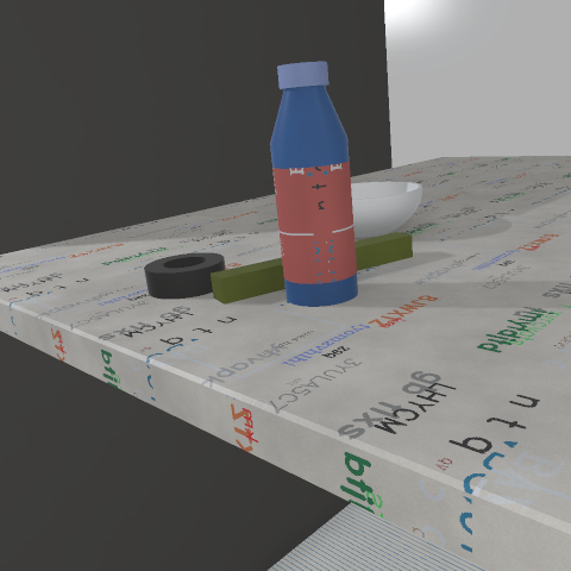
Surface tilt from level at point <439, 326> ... 0°
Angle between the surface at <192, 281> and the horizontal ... 90°
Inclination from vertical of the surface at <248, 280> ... 1°
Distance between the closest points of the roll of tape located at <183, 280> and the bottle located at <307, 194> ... 2 inches
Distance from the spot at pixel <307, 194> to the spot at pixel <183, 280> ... 5 inches
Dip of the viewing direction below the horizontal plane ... 16°
